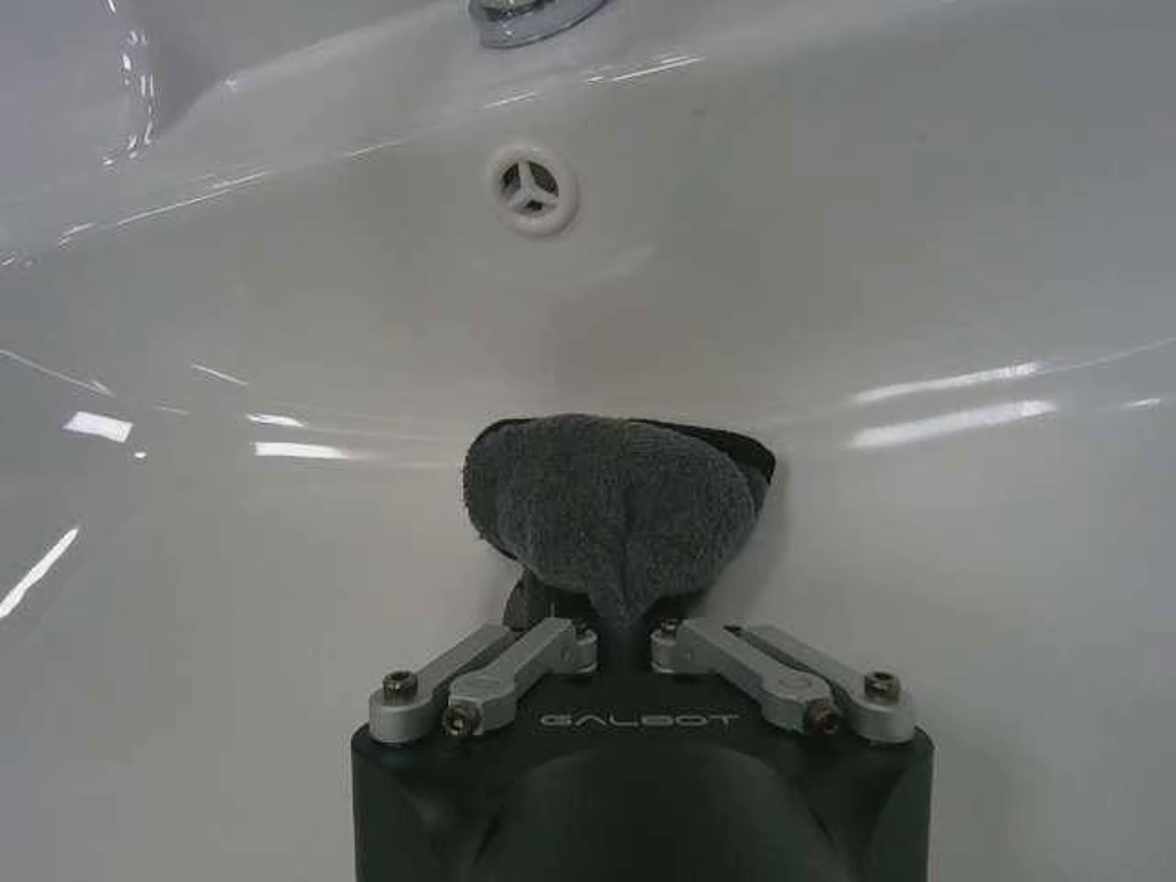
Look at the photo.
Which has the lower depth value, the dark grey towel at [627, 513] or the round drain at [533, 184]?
Looking at the dark grey towel at [627, 513] and the round drain at [533, 184], the camera sits closer to the dark grey towel.
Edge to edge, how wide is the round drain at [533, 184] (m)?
Side to side, the width of the round drain at [533, 184] is about 0.027 meters.
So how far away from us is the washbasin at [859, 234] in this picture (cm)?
The washbasin at [859, 234] appears at a camera distance of 19.7 centimeters.
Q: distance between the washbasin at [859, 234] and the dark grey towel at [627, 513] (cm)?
A string stretched from the washbasin at [859, 234] to the dark grey towel at [627, 513] would measure 10.3 centimeters.
